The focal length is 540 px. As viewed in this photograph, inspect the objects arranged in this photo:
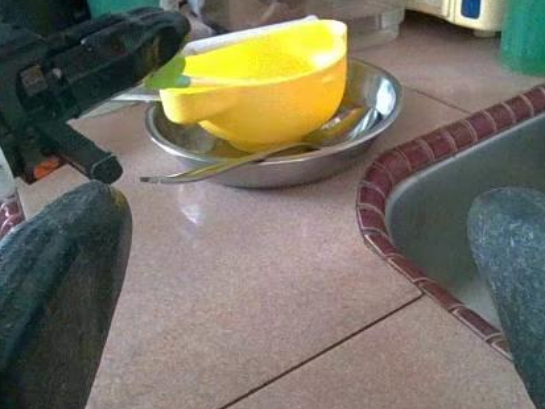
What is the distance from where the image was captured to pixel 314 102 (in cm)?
29.5

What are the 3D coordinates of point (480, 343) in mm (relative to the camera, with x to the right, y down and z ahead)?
(79, 53, 207)

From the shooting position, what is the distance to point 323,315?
22.7cm

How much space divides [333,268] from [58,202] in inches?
7.05

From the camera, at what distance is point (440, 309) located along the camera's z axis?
0.22 metres

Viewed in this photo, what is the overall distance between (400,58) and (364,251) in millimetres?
248

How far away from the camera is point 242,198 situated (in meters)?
0.30

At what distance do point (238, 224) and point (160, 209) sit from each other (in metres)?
0.05

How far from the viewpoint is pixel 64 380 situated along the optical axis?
6.9 cm

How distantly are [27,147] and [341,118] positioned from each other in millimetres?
187

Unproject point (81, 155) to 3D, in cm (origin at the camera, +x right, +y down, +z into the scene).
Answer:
(-7.4, -1.9, 20.1)

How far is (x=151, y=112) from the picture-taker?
0.33m

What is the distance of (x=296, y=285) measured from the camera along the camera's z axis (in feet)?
0.80

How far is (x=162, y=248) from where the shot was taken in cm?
27.4

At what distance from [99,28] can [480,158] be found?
254 mm

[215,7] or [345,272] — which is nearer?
[345,272]

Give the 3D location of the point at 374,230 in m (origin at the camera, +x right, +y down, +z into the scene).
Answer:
(0.051, 0.013, 0.272)

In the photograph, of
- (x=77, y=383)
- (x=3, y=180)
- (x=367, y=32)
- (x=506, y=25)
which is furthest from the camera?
(x=367, y=32)

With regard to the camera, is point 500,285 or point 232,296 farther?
point 232,296

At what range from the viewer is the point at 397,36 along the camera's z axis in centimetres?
49.0

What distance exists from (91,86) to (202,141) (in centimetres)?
11.6

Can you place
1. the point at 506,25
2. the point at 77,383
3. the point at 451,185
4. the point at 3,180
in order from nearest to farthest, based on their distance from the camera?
the point at 77,383 → the point at 3,180 → the point at 451,185 → the point at 506,25
